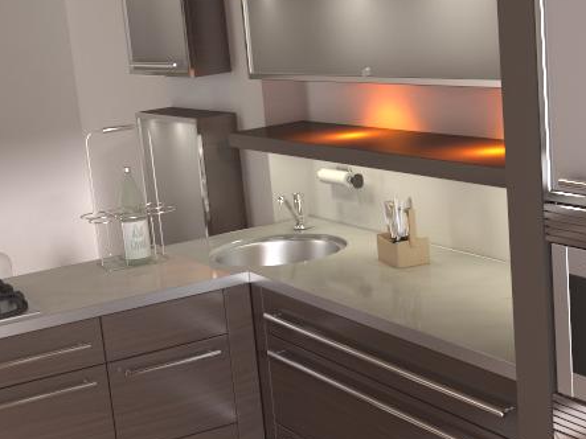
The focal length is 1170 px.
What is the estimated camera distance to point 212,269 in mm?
3646

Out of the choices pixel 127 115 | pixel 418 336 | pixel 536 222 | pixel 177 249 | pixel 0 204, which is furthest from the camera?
pixel 0 204

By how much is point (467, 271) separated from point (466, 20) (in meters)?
0.78

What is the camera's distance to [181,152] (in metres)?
4.48

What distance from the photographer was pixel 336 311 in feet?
10.3

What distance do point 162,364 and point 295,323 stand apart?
420 millimetres

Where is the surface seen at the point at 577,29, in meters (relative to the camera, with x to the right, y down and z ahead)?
(0.50, -0.34, 2.15)

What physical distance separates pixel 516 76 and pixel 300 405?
1.45 m

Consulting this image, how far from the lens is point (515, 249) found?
7.84 feet

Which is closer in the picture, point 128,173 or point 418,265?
point 418,265

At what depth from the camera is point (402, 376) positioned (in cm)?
291

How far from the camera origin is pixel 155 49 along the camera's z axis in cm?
453

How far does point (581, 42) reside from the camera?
84.6 inches

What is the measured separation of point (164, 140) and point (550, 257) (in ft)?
8.26

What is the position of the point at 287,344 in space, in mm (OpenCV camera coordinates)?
(-16, 366, 3430)

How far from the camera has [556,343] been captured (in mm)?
2335

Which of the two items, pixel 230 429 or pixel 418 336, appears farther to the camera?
pixel 230 429

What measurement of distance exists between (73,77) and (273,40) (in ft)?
9.40

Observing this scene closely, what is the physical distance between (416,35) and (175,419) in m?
1.34

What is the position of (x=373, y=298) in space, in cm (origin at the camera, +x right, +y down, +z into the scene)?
(21, 21, 314)

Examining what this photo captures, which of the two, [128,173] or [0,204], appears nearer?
[128,173]

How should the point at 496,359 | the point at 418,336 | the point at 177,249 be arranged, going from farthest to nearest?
the point at 177,249 → the point at 418,336 → the point at 496,359

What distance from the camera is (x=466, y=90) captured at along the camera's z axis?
342cm
